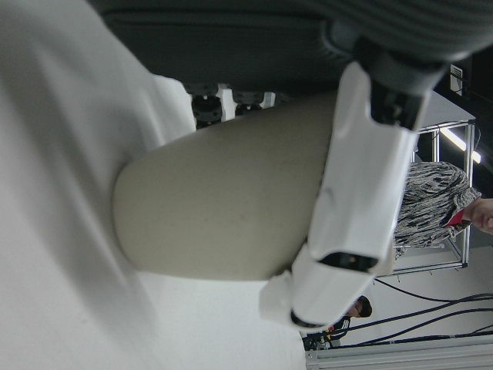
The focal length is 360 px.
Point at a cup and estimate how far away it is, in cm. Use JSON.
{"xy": [232, 209], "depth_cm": 11.3}
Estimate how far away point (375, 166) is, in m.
0.081
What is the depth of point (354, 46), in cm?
8.1
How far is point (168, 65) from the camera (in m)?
0.100
